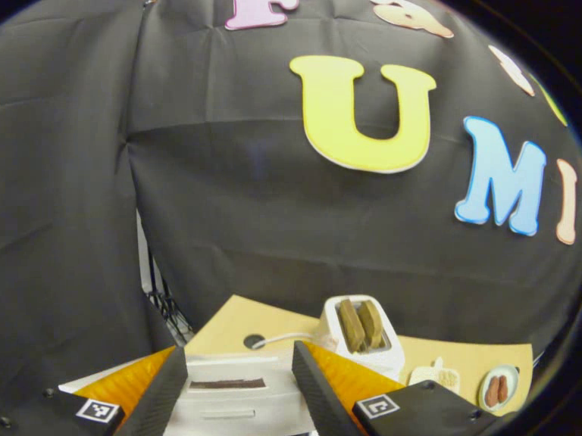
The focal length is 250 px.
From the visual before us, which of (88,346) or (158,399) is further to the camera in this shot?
(88,346)

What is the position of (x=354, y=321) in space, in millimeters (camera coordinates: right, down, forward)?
(135, 223, 426)

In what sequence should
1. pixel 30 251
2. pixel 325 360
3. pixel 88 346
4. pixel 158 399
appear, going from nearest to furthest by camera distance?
pixel 158 399 < pixel 325 360 < pixel 30 251 < pixel 88 346

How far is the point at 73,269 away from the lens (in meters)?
0.462

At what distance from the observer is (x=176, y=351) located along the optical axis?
0.114 metres

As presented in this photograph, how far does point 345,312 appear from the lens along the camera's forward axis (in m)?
0.459

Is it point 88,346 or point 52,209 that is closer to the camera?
point 52,209

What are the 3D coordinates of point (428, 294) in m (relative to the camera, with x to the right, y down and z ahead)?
(0.437, 0.244, 0.623)

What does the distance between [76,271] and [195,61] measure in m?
0.793

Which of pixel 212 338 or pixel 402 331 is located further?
pixel 402 331

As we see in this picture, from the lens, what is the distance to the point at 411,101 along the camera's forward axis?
0.483 metres

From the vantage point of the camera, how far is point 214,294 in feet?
2.518

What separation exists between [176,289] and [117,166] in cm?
57.4

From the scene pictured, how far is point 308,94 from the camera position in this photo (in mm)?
531

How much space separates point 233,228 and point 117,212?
0.372 metres

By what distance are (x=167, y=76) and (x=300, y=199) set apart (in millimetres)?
589

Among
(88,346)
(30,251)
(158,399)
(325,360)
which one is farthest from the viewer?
(88,346)

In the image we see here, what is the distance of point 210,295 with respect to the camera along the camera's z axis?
0.775 m

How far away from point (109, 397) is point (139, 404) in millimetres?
15

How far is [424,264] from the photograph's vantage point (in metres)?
0.602

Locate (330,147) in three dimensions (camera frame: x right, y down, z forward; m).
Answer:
(0.101, -0.194, 0.563)

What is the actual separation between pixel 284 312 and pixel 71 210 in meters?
0.713

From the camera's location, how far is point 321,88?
520 millimetres
